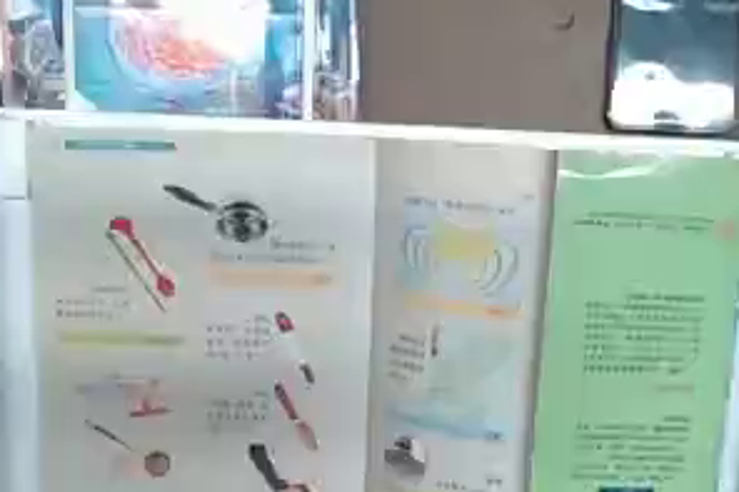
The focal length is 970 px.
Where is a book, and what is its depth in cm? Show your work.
Location: (390, 373)
Edge pixels: (39, 373), (725, 409)
Size in pixels = sqrt((725 - 39)^2 + (409 - 373)^2) = 687 px
Actual size ≈ 32.7 cm
Depth = focal length * actual size / size in pixels = 970 * 32.7 / 687 = 46.2 cm
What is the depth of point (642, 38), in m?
0.56
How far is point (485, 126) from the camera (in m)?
0.58
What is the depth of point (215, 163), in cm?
45.8
